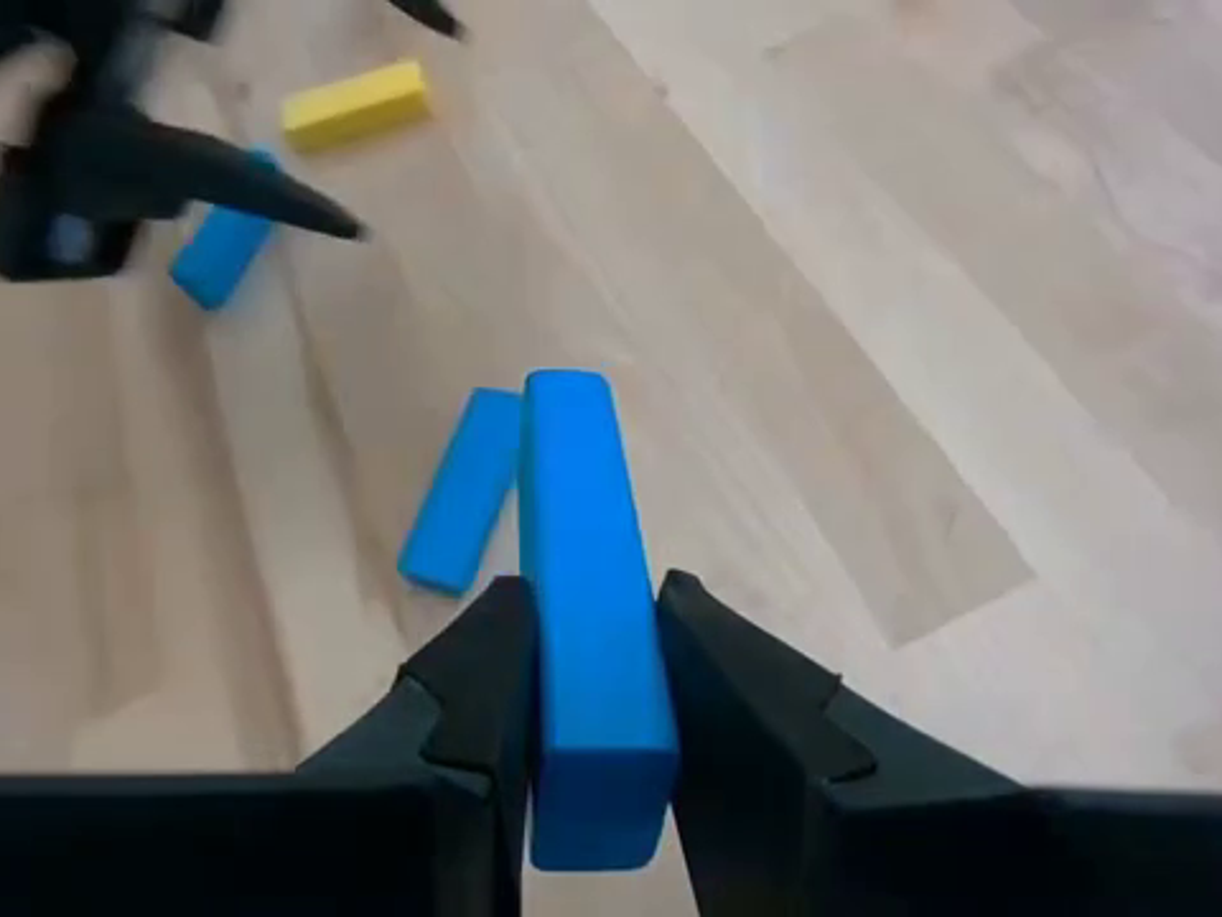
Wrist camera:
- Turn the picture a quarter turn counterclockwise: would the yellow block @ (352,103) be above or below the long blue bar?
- Below.
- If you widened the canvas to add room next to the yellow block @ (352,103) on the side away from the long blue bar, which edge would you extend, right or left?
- Left.
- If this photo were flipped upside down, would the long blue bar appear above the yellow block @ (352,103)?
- Yes.
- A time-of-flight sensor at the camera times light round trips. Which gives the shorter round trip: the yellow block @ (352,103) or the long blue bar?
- The long blue bar.
